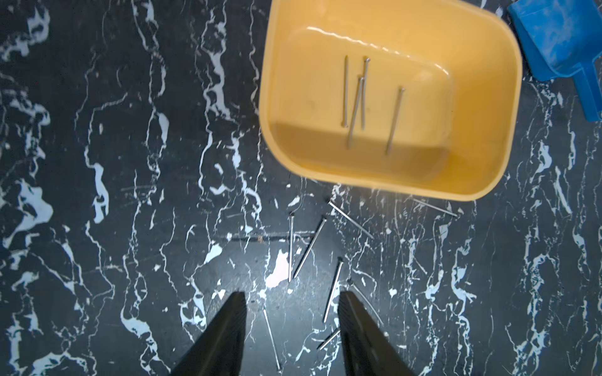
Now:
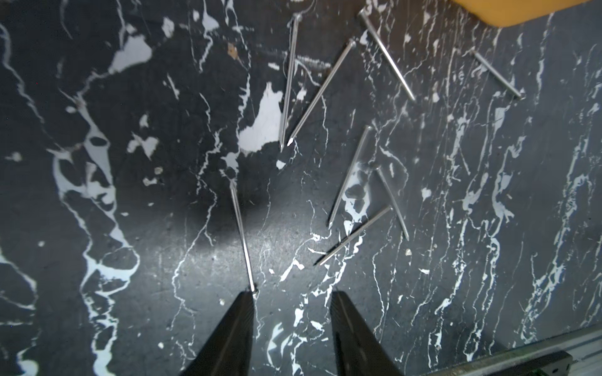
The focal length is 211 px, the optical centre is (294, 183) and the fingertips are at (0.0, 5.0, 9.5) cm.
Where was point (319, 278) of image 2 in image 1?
[321, 357]
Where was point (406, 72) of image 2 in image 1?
[364, 222]
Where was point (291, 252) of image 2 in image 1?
[301, 341]
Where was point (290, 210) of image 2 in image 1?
[298, 316]
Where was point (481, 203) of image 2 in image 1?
[442, 291]
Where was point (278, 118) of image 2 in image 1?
[286, 266]
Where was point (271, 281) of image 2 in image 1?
[290, 361]
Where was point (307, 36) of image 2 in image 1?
[299, 220]
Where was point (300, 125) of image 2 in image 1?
[300, 267]
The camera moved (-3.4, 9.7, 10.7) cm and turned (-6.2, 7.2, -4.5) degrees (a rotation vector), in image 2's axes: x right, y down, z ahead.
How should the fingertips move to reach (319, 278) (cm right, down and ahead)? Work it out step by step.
Match in image 1: (321, 357)
Lens distortion: small, but non-square pixels can throw off triangulation
Depth ≈ 16.2 cm
Right of the camera ≈ 1.9 cm
Down from the camera ≈ 6.8 cm
Offset = (right, down, depth) - fingertips = (1.9, 6.8, 16.2) - (0.0, 5.0, 9.5) = (1.9, 1.8, 6.7) cm
Between the fingers? no
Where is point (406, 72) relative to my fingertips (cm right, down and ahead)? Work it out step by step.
Match in image 1: (364, 222)
Lens distortion: small, but non-square pixels can throw off triangulation
Depth ≈ 15.5 cm
Right of the camera ≈ 8.3 cm
Down from the camera ≈ -7.7 cm
Offset = (right, down, depth) - fingertips = (8.3, -7.7, 15.5) - (0.0, 5.0, 9.5) = (8.3, -12.7, 6.0) cm
Between the fingers? no
